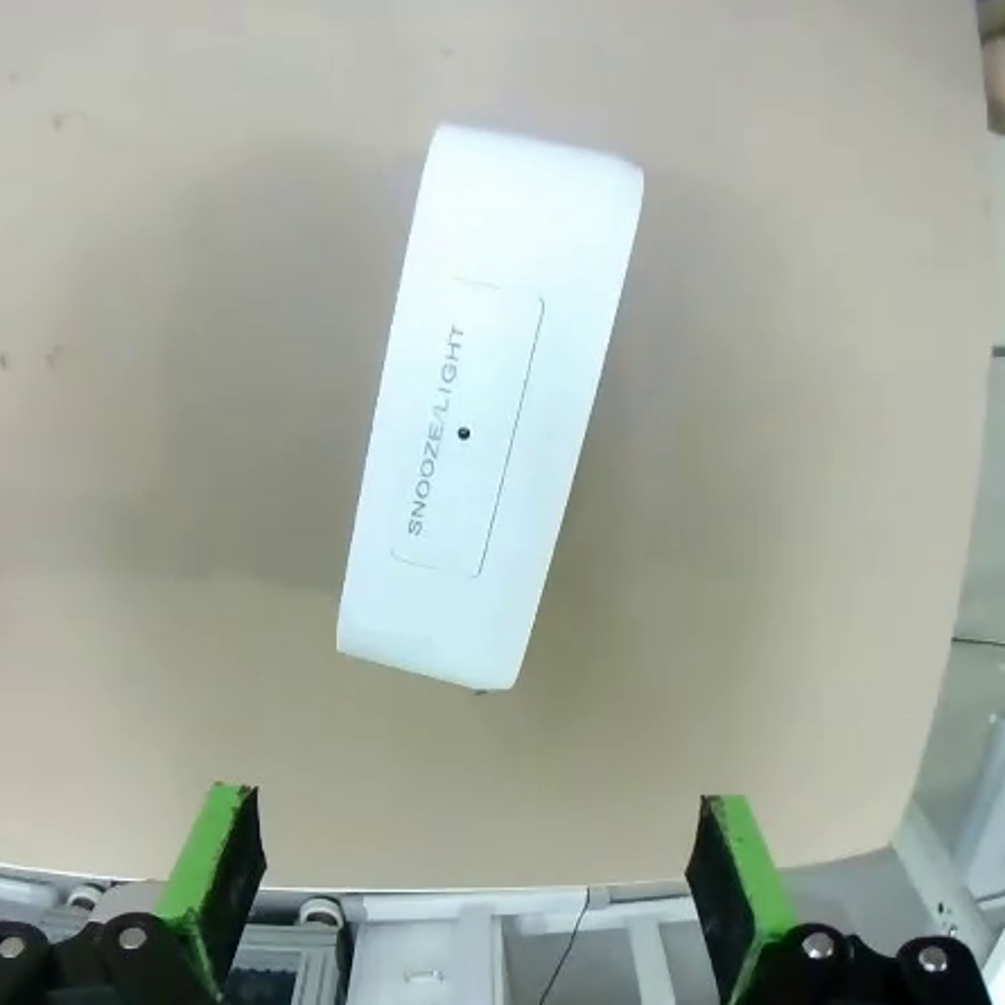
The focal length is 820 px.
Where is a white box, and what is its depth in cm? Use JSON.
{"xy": [488, 407], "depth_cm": 17.6}
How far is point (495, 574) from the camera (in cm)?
19.0
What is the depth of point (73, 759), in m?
0.302
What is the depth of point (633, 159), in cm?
21.5
